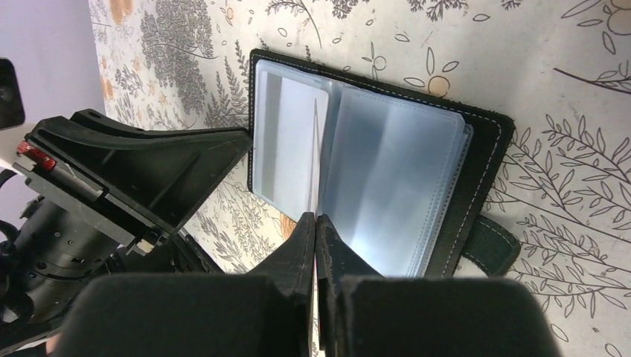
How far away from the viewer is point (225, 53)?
0.24m

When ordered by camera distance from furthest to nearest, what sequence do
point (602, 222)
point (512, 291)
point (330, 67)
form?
1. point (330, 67)
2. point (602, 222)
3. point (512, 291)

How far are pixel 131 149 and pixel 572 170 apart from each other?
8.85 inches

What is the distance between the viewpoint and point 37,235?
0.21 m

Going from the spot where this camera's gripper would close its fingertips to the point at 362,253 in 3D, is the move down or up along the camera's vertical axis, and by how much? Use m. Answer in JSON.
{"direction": "down", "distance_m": 0.022}

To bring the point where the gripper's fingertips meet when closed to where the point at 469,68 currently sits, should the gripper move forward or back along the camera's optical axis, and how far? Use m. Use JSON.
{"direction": "back", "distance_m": 0.025}

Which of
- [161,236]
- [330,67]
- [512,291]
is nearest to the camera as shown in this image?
[512,291]

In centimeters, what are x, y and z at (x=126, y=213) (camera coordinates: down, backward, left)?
(2.1, -20.8, 12.5)

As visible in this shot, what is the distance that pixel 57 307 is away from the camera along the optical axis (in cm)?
24.0

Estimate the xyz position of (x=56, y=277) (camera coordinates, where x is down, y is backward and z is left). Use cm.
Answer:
(6.6, -21.8, 18.0)

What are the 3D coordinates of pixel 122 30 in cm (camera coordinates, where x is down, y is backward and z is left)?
(-18.1, -37.7, 23.3)

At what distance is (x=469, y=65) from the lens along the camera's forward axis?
124 millimetres

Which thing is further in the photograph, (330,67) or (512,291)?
(330,67)

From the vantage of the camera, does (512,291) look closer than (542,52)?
Yes

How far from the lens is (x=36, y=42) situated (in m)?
0.46

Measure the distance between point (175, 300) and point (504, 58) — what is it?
0.13 m

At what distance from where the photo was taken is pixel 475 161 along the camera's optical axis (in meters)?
0.12

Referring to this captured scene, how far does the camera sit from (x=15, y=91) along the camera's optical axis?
20.9 centimetres

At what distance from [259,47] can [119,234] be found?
0.15 meters

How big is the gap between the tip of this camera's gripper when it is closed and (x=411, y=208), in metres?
0.04

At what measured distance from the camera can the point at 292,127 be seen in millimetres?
192

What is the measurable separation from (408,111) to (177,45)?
24.3 centimetres

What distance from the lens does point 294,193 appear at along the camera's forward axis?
0.21m

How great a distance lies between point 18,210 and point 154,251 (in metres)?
0.34

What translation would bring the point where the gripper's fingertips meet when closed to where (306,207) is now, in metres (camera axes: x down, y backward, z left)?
(-0.003, -0.050, 0.007)

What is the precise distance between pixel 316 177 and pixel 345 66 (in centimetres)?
6.3

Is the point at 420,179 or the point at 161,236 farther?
the point at 161,236
